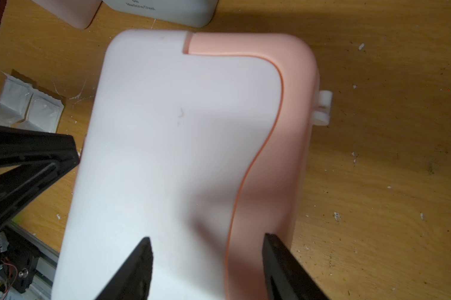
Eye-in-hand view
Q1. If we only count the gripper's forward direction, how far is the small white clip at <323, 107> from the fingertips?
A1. 4.4 cm

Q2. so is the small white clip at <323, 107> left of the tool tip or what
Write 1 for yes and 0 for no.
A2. 0

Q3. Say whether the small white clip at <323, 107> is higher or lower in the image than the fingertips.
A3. higher

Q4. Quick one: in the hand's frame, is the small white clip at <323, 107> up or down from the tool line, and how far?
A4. 5.0 cm up

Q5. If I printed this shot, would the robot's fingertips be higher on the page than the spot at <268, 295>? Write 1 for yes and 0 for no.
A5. 1

